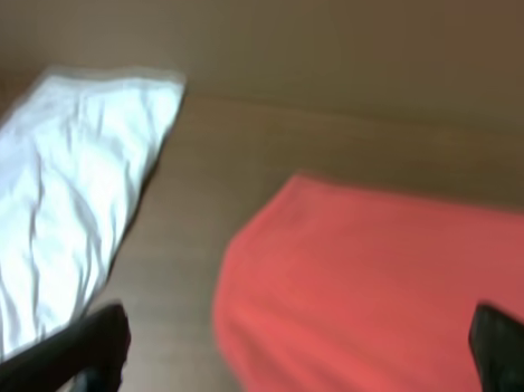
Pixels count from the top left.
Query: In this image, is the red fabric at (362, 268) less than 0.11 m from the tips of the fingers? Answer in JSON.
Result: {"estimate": false}
